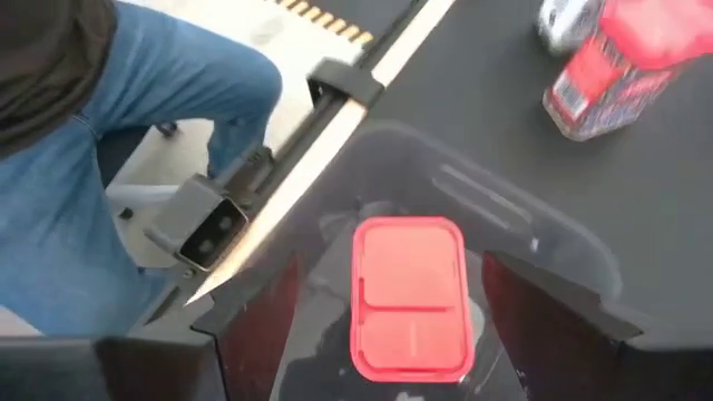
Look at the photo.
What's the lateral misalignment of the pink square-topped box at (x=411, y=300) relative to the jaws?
right by 0.4 inches
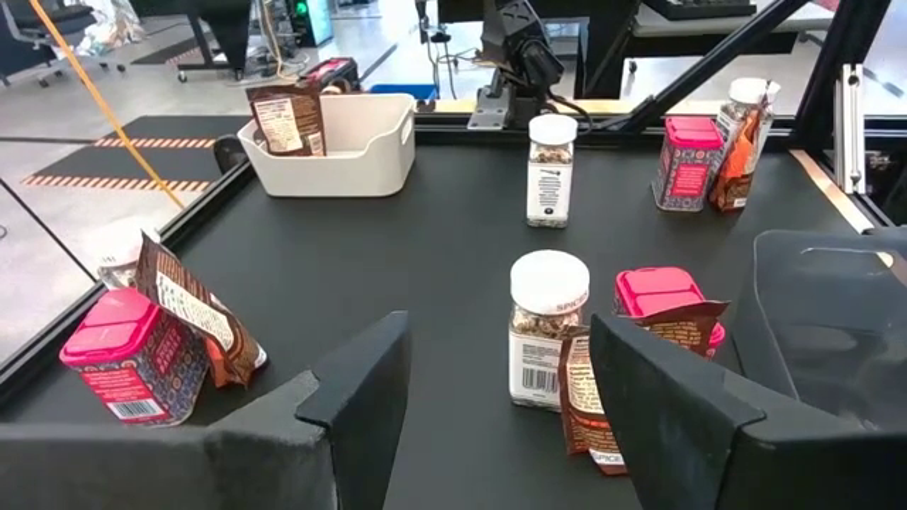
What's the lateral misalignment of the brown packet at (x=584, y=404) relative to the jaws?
right by 2.4 inches
